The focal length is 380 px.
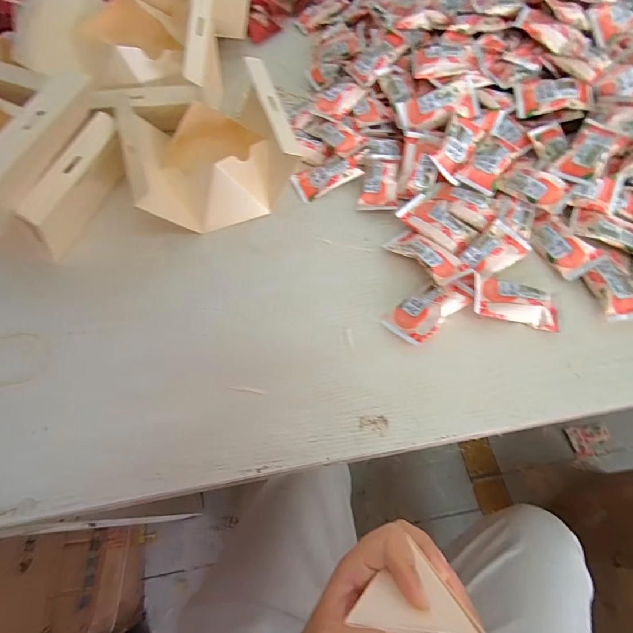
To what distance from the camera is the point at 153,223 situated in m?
0.384

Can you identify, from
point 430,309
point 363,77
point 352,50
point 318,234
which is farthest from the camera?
point 352,50

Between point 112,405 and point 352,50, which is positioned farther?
point 352,50

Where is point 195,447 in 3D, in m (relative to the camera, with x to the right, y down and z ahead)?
(-0.091, 0.099, 0.286)

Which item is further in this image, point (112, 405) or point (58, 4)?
point (58, 4)

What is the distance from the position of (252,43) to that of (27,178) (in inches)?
15.17

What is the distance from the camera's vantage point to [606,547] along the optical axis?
23.02 inches

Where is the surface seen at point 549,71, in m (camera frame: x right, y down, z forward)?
(0.246, -0.259, 0.403)

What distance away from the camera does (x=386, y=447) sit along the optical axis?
27.8 cm

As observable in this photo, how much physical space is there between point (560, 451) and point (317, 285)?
0.904m

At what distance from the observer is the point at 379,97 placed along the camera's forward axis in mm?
425

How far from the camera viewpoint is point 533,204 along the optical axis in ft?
1.177

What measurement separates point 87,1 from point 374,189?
36.5cm

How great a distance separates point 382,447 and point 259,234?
0.740 feet

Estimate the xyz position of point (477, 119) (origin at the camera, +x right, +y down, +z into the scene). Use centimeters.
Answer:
(16.6, -20.2, 39.1)

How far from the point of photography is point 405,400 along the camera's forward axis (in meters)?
0.294

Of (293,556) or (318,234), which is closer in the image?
(318,234)

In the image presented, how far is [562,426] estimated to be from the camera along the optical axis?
0.946 m

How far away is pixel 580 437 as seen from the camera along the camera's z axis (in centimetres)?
93.6

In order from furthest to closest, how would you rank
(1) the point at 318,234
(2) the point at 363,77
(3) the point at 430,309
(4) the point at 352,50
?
(4) the point at 352,50 > (2) the point at 363,77 > (1) the point at 318,234 > (3) the point at 430,309

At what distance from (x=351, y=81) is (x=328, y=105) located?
43mm

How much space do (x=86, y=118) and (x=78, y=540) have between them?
27.00 inches

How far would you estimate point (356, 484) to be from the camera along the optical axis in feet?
3.081
